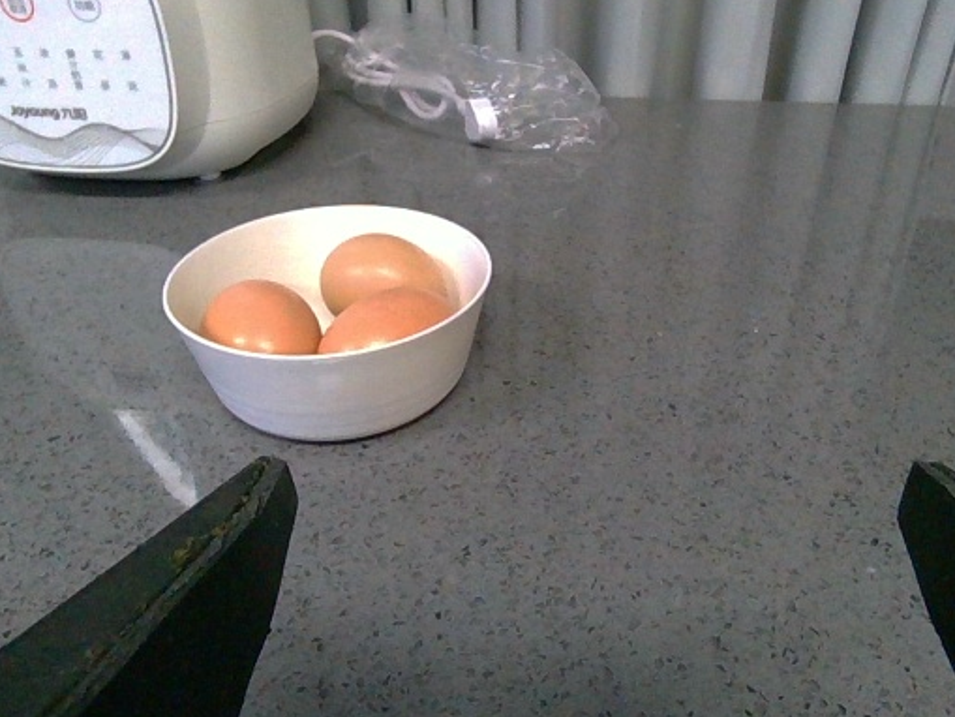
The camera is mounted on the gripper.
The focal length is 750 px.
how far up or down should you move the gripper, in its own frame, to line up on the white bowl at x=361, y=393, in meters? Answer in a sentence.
In the end effector's frame, the vertical correction needed to align with the white bowl at x=361, y=393 is 0.074 m down.
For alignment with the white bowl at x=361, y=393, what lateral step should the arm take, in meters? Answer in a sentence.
The side-to-side move that centers the gripper on the white bowl at x=361, y=393 is 0.061 m to the left.
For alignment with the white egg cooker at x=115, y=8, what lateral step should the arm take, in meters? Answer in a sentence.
The side-to-side move that centers the gripper on the white egg cooker at x=115, y=8 is 0.221 m to the left.
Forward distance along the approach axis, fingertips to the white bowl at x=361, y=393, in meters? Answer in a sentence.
Along the gripper's pointing direction, the white bowl at x=361, y=393 lies ahead of the fingertips by 0.121 m.
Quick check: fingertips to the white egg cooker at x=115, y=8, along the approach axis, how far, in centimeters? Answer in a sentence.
The forward distance from the fingertips along the tool axis to the white egg cooker at x=115, y=8 is 33.5 cm.
